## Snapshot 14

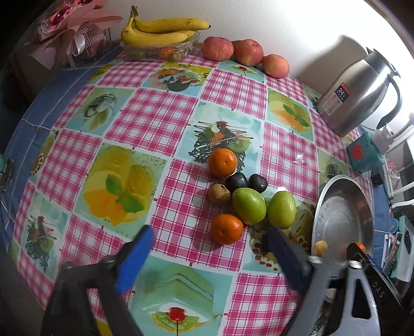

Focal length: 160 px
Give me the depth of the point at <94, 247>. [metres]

Roughly 0.152 m.

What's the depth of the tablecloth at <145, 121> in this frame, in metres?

Roughly 0.220 m.

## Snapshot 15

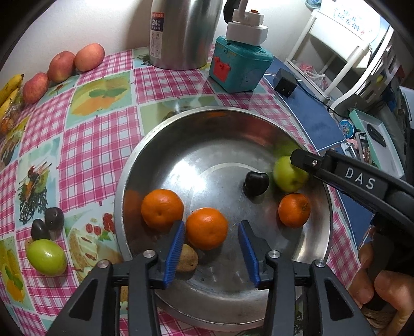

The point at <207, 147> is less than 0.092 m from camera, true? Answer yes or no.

No.

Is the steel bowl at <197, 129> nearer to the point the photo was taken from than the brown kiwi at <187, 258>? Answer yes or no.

No.

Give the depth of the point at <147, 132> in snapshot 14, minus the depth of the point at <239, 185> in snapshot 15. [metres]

0.041 m.

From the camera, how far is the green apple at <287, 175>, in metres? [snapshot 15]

Roughly 0.152 m.

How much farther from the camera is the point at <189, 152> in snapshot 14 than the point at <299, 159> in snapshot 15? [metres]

0.079 m.

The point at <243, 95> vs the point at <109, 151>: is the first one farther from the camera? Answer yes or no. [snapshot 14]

Yes.

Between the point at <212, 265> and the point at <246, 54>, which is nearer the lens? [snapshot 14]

The point at <212, 265>.

